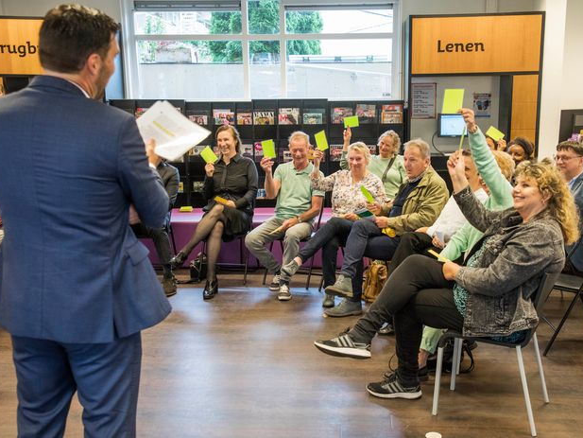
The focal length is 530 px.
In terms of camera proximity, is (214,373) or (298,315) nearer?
(214,373)

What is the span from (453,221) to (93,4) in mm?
5896

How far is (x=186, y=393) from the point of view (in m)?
2.84

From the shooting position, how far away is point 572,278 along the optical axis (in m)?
3.50

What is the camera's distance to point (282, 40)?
7.14m

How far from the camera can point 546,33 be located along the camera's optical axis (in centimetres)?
613

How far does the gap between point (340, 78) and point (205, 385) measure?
5.24 metres

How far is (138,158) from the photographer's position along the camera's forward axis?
1399 mm

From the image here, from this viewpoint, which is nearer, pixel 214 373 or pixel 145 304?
pixel 145 304

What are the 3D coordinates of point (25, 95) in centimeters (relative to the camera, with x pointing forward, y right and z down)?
(137, -68, -32)

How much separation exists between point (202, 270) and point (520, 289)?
3353mm

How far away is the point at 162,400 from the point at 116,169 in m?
1.75

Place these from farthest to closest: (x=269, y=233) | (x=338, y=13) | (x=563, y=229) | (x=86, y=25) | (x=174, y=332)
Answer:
(x=338, y=13), (x=269, y=233), (x=174, y=332), (x=563, y=229), (x=86, y=25)

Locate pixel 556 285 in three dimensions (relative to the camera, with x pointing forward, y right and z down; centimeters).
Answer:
(340, 170, 42)

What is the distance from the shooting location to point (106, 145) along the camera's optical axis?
4.40 ft

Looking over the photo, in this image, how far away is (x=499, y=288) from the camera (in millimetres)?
2249

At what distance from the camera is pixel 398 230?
151 inches

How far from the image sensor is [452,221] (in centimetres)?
332

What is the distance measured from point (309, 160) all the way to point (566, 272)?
2.55m

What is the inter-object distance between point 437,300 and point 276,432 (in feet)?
3.16

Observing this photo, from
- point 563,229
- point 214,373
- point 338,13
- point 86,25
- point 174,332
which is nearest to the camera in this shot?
point 86,25

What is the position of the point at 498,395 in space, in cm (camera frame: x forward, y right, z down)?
(277, 108, 92)

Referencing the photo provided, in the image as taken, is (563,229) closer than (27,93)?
No
